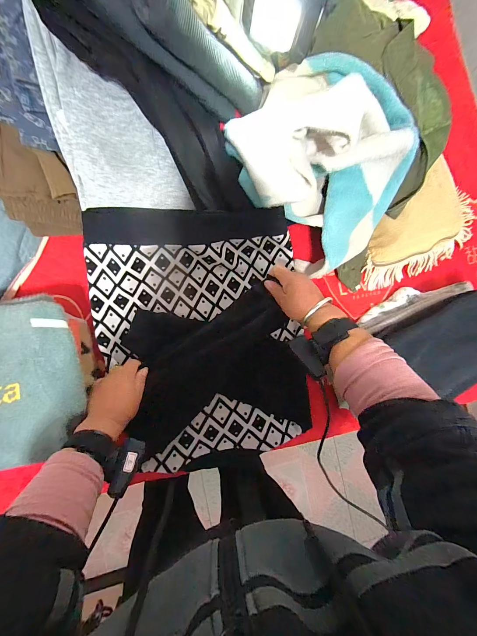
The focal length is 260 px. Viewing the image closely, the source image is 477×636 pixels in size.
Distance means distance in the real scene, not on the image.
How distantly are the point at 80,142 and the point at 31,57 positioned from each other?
4.79 inches

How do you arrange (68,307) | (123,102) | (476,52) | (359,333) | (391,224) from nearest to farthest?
(359,333) → (123,102) → (68,307) → (391,224) → (476,52)

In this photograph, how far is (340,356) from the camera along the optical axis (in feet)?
1.17

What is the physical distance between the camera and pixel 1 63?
1.249 ft

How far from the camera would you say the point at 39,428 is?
1.249 feet

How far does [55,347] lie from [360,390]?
1.445ft

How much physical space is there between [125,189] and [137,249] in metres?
0.10

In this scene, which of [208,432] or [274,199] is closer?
[274,199]

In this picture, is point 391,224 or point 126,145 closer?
point 126,145

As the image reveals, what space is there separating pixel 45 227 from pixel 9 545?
1.533ft

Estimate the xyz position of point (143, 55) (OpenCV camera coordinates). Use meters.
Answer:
(-0.129, -0.356, 0.359)

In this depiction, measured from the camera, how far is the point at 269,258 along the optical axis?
55.2 centimetres

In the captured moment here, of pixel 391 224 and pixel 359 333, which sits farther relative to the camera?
pixel 391 224

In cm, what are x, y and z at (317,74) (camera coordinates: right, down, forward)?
(13.7, -42.0, 45.6)

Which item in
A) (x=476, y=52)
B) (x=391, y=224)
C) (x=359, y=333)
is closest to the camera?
(x=359, y=333)

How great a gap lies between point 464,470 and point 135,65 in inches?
23.24

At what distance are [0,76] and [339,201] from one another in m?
0.57

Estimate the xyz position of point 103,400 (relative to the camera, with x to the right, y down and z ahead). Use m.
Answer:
(-0.206, 0.125, 0.404)

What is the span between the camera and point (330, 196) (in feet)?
1.66

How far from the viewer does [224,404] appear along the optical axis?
52.8 centimetres

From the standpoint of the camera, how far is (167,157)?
1.476ft

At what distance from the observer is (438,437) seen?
24.8 cm

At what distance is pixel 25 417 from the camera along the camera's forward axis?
38.4cm
